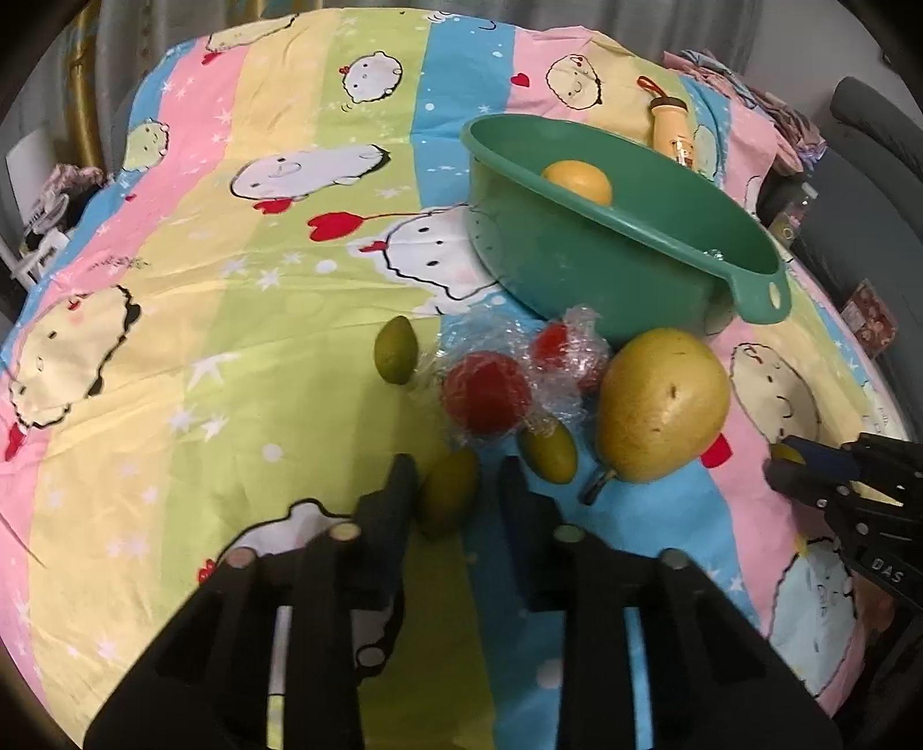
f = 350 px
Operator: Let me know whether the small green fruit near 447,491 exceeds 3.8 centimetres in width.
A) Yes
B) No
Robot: B
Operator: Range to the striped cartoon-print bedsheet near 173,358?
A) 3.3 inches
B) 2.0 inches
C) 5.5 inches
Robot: C
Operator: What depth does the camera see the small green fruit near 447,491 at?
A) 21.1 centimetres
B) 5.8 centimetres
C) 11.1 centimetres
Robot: C
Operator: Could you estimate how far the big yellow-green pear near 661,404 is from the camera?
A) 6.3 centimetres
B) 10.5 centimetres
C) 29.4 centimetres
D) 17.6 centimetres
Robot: B
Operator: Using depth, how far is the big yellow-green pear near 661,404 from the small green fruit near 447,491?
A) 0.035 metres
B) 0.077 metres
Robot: B
